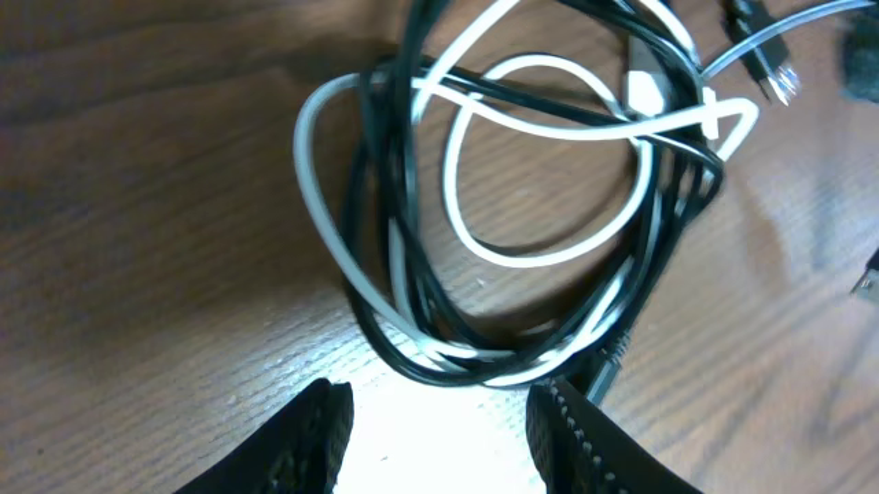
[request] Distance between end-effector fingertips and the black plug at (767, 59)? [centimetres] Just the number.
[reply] 19.0
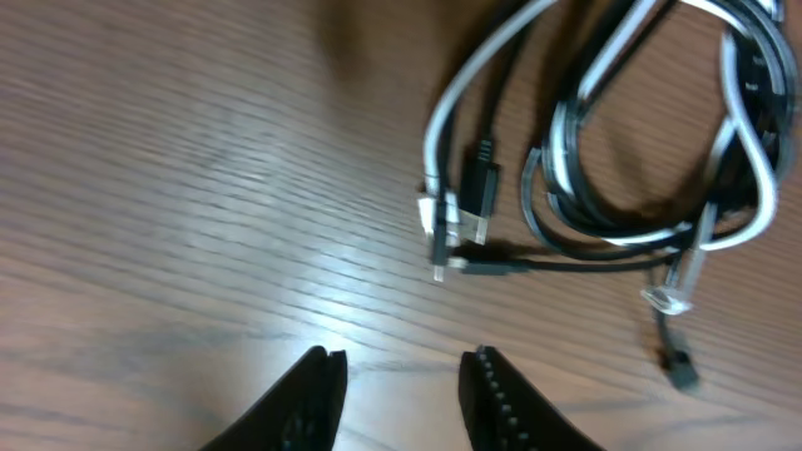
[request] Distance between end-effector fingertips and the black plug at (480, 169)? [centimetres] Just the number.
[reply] 8.8
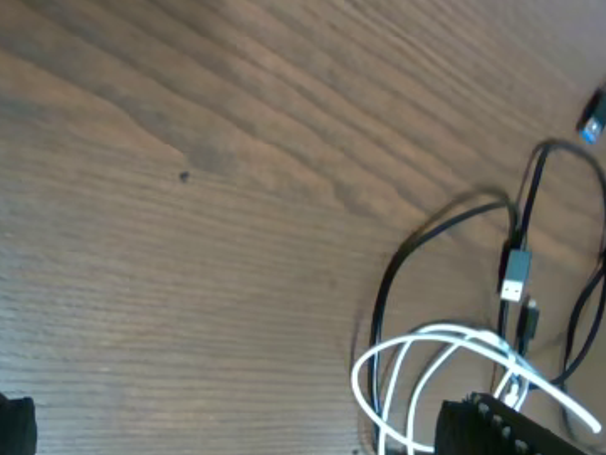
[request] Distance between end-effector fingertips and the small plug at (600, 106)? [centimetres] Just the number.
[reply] 40.6
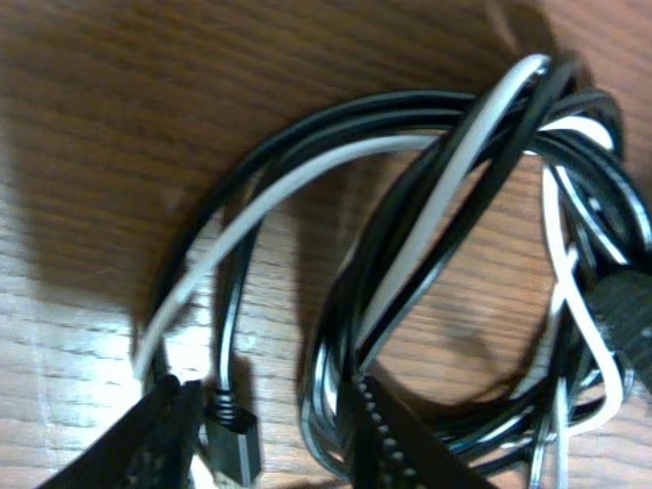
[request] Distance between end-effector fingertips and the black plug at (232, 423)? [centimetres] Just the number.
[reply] 2.2
